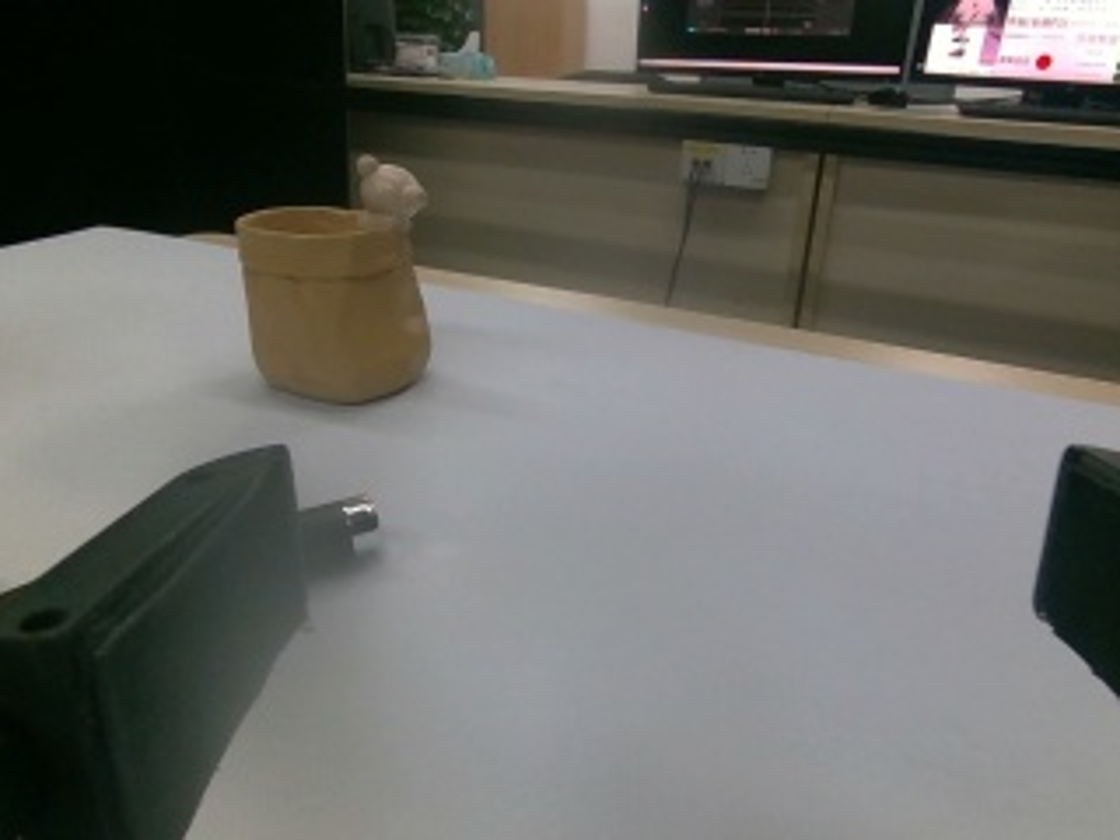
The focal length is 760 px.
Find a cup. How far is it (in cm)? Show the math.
Location: (334, 302)
Edges: (245, 285), (417, 277)
Apparent size = √((417 − 245)² + (285 − 277)²) = 172 px
Physical size ≈ 7.5 cm
Depth = focal length × physical size / apparent size = 760 × 7.5 / 172 = 33.1 cm
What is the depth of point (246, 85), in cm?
131.4
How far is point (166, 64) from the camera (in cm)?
124.9
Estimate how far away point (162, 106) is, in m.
1.259
